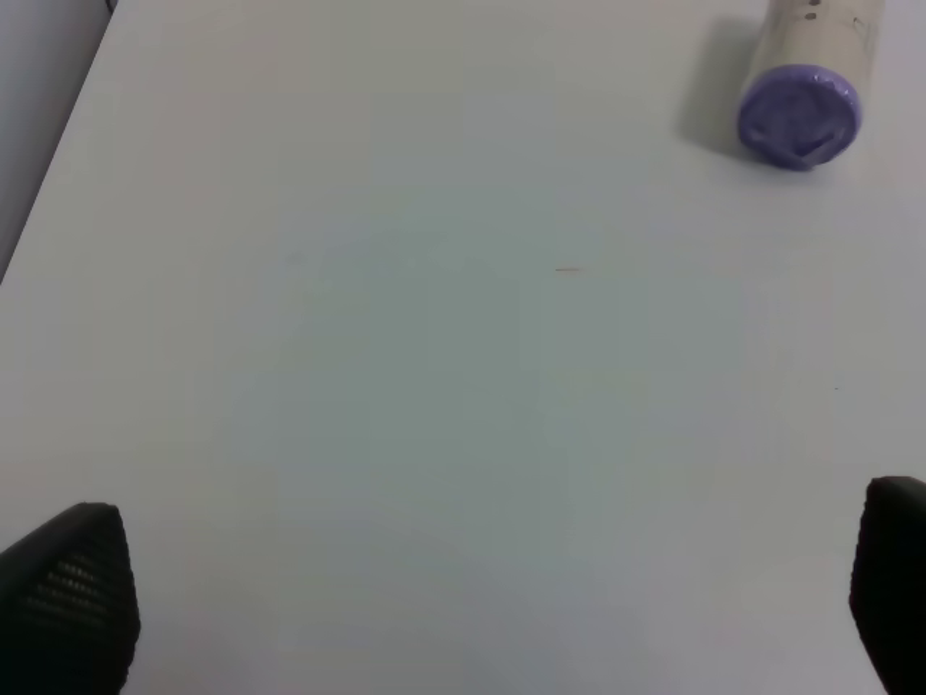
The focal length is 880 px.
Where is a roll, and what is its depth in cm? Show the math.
Pixel: (805, 93)
Edge pixels: (752, 68), (867, 90)
Apparent size = sqrt((867 - 752)**2 + (90 - 68)**2) = 117 px
Real size ~ 5.8 cm
Distance = focal length * real size / apparent size = 880 * 5.8 / 117 = 43.6 cm
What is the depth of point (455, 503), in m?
0.378
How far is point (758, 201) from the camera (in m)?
0.464
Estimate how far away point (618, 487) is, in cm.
38.0
